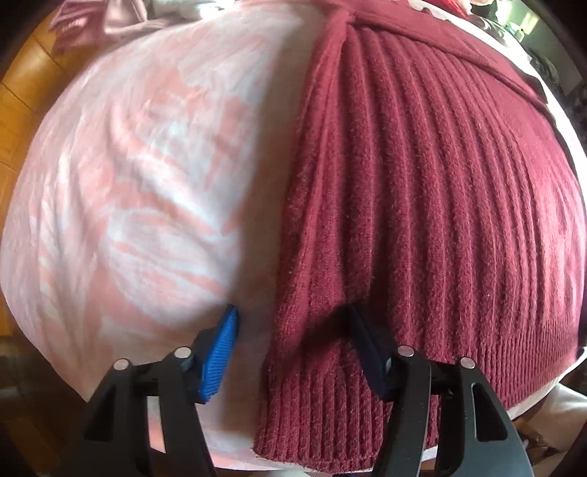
The estimated depth of point (170,385) from the camera is 5.5 cm.
In this image, the depth of the maroon ribbed sweater seen at (421,202) is roughly 11.6 cm.
In the comparison between point (206,382) and point (366,254), the closer to the camera is point (206,382).
The photo places point (230,347) at a depth of 9.7 cm.
The real-world distance between point (170,385) and the maroon ribbed sweater seen at (421,202) is approximately 14.9 cm.
